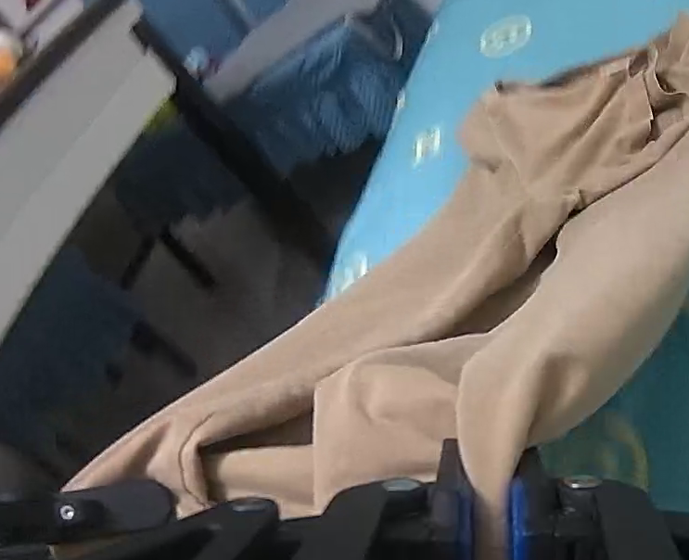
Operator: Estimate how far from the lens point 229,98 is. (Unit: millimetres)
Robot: The depth is 1326 millimetres.
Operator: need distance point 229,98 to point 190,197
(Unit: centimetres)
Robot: I get 31.0 centimetres.
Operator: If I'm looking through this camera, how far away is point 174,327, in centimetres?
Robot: Its depth is about 178.6 centimetres.
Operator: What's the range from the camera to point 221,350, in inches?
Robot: I'd estimate 62.0 inches.
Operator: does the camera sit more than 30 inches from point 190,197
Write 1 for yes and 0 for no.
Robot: 1
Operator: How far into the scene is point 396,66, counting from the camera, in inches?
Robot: 51.0 inches from the camera.
